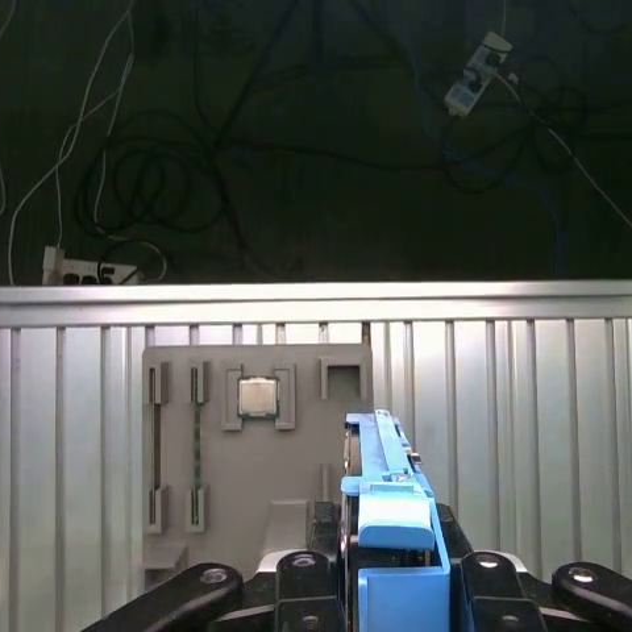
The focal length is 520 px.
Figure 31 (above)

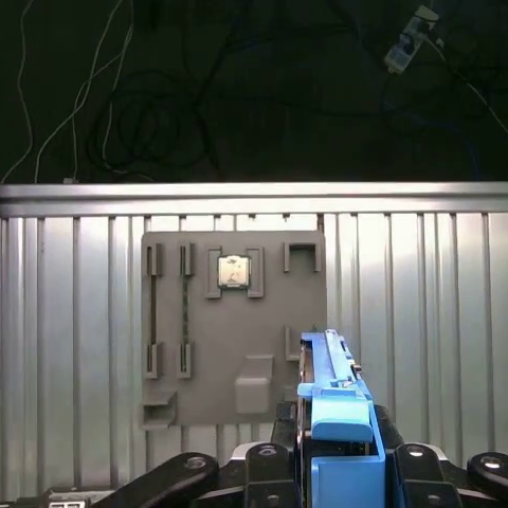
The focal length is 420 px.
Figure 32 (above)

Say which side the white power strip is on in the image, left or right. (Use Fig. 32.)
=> right
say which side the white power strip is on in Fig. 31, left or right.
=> left
